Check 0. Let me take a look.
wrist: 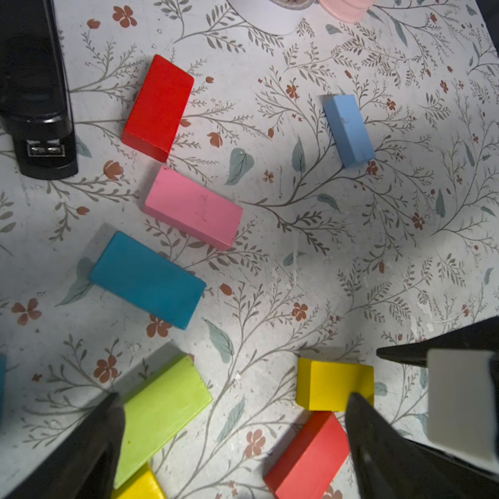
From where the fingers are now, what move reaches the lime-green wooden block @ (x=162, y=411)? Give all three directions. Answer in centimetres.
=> left 3.8, down 5.2, forward 3.4
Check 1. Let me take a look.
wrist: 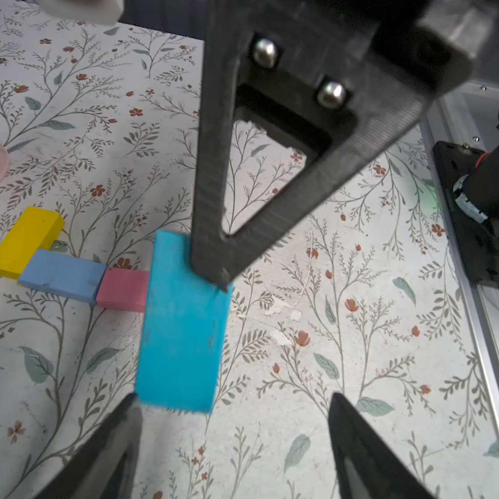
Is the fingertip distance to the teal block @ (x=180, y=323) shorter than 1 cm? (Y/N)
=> N.
